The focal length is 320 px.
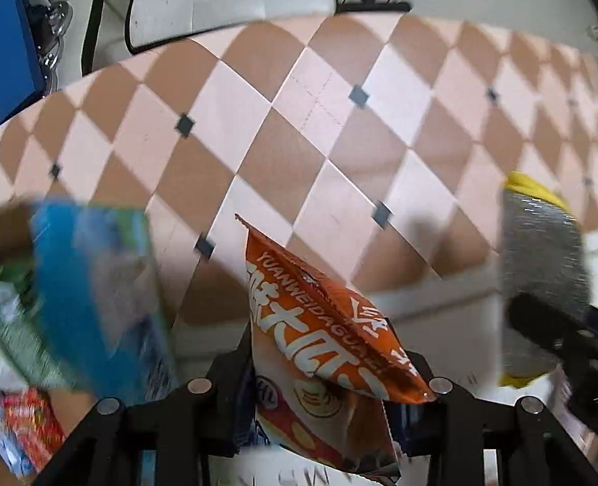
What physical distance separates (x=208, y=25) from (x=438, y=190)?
0.54 m

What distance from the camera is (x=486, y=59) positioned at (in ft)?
0.64

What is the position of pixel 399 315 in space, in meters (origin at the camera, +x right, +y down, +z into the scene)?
(0.068, 0.050, 0.203)

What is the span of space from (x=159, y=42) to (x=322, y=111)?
514mm

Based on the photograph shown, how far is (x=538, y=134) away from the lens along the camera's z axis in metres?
0.20

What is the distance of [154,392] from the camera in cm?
14.9

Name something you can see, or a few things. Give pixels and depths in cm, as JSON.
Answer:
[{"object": "orange snack bag", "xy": [320, 347], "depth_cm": 7.9}, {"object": "blue-green packet", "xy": [93, 284], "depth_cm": 11.6}, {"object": "checkered table", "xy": [315, 135], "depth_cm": 19.2}]

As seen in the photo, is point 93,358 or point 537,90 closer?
point 93,358

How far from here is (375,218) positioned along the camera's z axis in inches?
7.81

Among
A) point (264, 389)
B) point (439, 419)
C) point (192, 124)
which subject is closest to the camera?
point (439, 419)

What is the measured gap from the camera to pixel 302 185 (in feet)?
0.64

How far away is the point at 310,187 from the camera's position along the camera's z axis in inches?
7.68

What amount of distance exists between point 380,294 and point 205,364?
12.8cm

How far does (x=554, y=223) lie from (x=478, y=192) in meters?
0.10

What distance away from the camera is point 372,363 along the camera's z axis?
7.3 cm

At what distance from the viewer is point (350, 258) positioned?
0.654 ft

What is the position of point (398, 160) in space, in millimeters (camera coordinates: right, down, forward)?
(66, -55, 196)

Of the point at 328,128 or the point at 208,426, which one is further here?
the point at 328,128
